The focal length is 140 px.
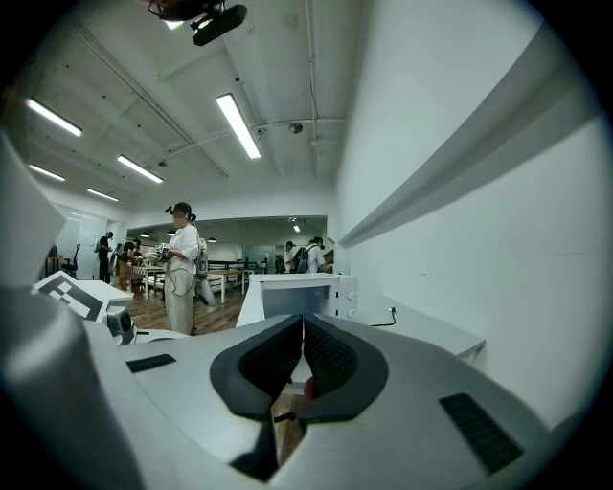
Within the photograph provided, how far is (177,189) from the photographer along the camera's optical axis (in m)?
3.552

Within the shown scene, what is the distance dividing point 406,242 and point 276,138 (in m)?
2.581

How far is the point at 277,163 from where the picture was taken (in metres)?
2.876

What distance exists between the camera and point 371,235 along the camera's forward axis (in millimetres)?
1568

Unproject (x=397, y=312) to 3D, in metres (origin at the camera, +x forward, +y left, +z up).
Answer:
(0.771, -0.576, -0.452)

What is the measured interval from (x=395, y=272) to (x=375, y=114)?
4.173 feet

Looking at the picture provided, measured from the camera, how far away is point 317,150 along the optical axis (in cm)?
242.6

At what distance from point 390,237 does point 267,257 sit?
4211mm

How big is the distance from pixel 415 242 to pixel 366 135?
1036mm

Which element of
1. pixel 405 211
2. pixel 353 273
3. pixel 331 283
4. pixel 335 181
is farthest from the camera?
pixel 335 181

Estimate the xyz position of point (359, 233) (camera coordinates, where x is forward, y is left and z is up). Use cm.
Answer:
(195.5, -75.7, 11.0)

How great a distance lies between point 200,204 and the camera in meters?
3.457

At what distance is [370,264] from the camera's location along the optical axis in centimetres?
161.3

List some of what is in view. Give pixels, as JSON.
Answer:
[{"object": "microwave", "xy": [296, 293]}]

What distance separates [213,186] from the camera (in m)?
3.493

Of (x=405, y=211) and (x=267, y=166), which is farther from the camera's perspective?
(x=267, y=166)

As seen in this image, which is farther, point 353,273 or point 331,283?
point 353,273

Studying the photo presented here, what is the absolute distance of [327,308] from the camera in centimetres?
60.6
